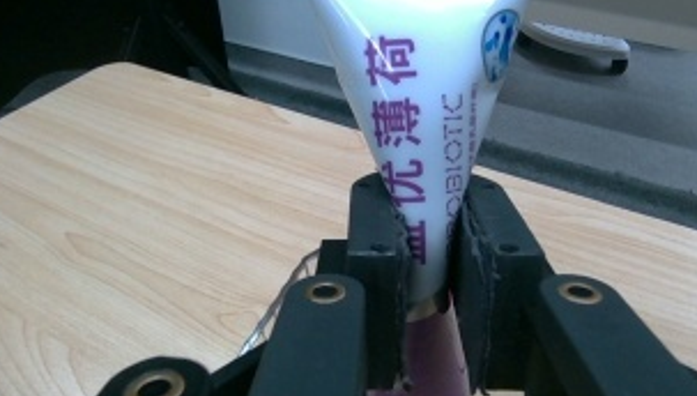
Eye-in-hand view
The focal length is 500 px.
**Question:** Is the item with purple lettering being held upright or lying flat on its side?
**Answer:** It is being held upright.

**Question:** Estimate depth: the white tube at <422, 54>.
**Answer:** Approximately 0.077 m

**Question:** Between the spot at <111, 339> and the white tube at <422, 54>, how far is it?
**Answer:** Approximately 0.253 m

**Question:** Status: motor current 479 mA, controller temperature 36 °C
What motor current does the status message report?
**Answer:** 479 mA

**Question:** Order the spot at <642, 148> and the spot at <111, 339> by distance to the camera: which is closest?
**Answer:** The spot at <111, 339>

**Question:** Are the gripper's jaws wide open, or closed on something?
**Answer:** Closed on something

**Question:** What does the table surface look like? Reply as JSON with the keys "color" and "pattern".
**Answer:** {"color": "light brown", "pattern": "wood grain"}

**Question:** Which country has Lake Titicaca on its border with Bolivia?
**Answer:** Peru shares Lake Titicaca with Bolivia.

